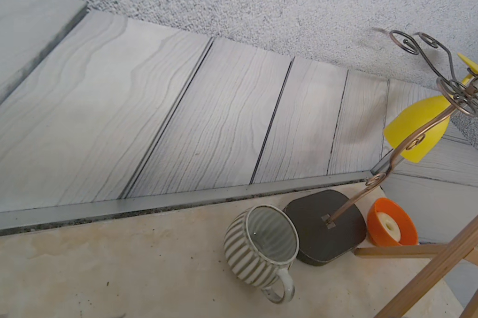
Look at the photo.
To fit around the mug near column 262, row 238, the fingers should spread 10cm.
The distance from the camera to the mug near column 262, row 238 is 44cm.
